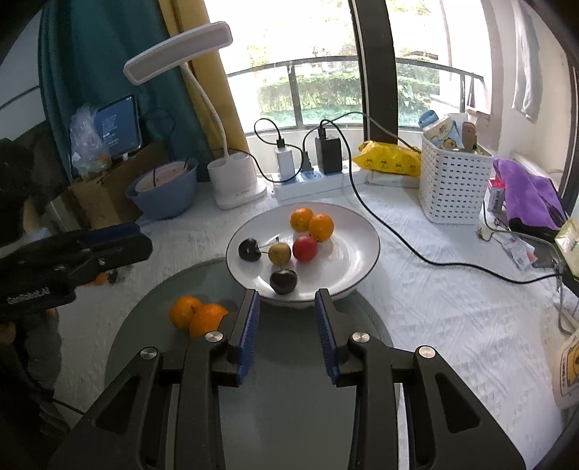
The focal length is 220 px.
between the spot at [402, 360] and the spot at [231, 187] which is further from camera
The spot at [231, 187]
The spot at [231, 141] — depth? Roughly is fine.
17 inches
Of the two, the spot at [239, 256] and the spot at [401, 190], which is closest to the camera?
The spot at [239, 256]
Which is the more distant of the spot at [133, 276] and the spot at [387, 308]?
The spot at [133, 276]
